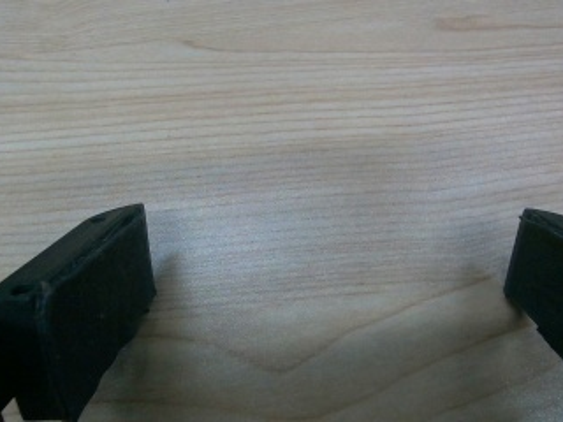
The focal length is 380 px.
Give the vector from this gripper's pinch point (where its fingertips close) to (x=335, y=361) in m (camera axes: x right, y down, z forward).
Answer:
(0.004, 0.041, 0.009)

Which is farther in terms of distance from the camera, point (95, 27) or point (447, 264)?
point (95, 27)

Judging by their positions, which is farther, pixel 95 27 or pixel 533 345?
pixel 95 27

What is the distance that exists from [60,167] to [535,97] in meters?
0.200

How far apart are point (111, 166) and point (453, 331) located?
138 mm

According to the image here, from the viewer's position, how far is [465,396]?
0.386 ft

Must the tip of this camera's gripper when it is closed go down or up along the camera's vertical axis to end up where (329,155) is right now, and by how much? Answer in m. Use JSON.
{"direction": "up", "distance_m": 0.030}

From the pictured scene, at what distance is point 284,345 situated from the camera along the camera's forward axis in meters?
0.125

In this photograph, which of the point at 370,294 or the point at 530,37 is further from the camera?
the point at 530,37

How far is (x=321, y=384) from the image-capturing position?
0.120 meters

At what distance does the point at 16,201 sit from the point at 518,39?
22.6 cm

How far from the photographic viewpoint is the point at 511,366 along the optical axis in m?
0.121

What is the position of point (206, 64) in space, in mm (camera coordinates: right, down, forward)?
(-33, -65, 171)

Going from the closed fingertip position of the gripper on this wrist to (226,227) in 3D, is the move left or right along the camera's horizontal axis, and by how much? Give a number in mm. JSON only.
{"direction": "left", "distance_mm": 33}

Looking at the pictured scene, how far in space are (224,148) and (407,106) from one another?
7.9 centimetres

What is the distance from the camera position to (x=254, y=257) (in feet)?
0.446

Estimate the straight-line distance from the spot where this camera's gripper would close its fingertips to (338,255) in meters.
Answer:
0.025

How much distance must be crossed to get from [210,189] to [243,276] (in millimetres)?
37

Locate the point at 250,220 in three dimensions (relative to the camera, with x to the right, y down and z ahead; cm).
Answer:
(-1.1, 0.4, 14.2)

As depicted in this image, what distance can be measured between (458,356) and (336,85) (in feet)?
0.380

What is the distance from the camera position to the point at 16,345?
63 millimetres

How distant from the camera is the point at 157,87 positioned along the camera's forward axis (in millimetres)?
166

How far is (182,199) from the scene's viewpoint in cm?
14.5

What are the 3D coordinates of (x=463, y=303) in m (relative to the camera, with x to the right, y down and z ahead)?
(0.063, 0.032, 0.129)

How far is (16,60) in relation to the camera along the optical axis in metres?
0.172
